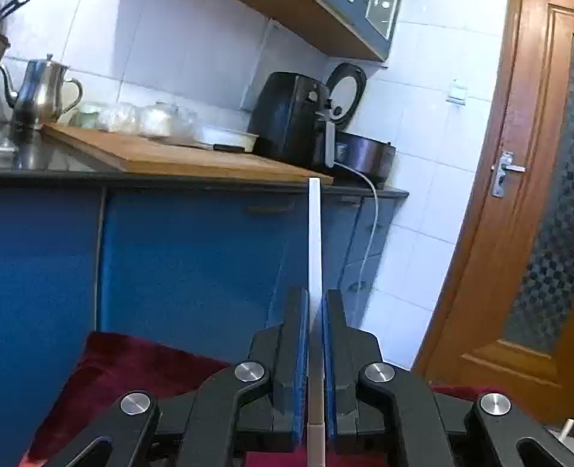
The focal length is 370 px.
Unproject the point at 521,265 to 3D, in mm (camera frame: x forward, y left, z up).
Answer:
(1204, -886, -140)

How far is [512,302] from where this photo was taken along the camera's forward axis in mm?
1230

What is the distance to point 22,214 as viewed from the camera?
0.358 meters

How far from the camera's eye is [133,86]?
3.002ft

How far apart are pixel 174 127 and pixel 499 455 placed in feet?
2.963

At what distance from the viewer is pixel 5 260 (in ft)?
1.154

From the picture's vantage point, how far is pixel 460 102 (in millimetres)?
1294

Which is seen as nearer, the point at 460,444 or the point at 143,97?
the point at 460,444

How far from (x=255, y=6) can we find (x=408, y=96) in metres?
0.734

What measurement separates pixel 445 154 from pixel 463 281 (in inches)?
20.12

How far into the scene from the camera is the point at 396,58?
1420mm

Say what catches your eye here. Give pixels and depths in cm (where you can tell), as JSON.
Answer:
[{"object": "wooden door", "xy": [566, 182], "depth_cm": 108.1}, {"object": "white chopstick", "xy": [313, 236]}]

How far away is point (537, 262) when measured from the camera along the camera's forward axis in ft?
3.846

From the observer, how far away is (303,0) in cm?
97.0

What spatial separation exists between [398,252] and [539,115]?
2.654 feet

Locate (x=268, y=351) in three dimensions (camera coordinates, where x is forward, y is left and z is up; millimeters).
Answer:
(94, 5, -31)

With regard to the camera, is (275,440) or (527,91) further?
(527,91)

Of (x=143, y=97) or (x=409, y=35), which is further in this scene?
(x=409, y=35)
